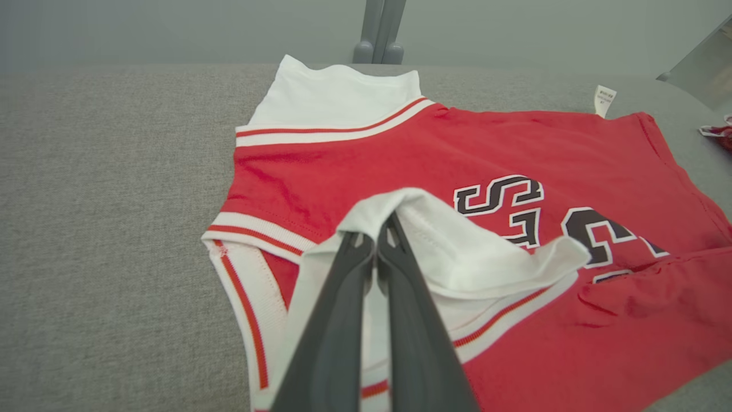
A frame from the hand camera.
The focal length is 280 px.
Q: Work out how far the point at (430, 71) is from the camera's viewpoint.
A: 31.3 centimetres
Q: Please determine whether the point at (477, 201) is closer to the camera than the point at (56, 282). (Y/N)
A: N
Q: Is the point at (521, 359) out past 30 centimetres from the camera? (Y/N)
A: N
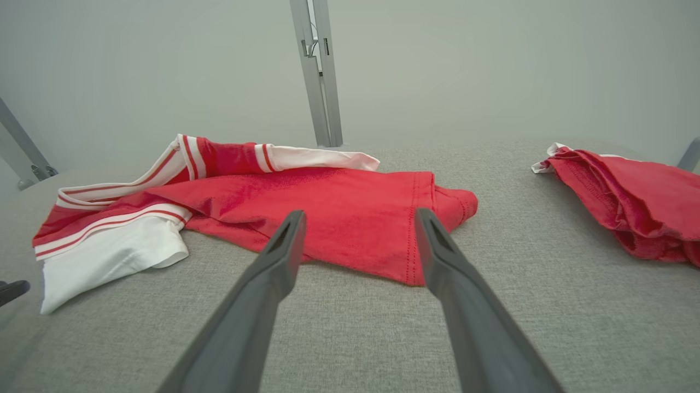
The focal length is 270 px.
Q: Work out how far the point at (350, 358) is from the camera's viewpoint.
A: 17.4 centimetres
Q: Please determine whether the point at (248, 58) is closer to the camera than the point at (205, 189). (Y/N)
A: N
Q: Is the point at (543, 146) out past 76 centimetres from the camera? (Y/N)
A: N
